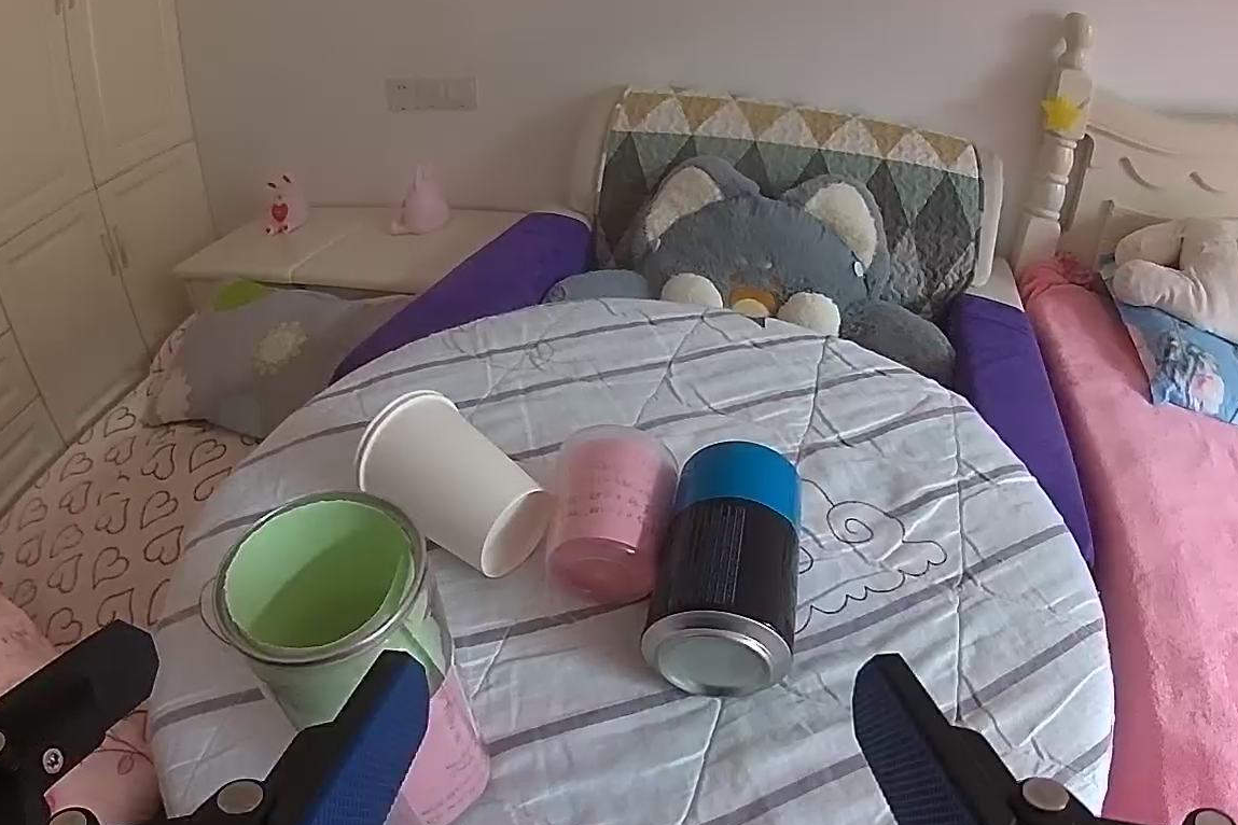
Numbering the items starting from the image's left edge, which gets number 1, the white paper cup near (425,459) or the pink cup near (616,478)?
The white paper cup
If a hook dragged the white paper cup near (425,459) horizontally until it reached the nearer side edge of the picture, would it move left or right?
Left
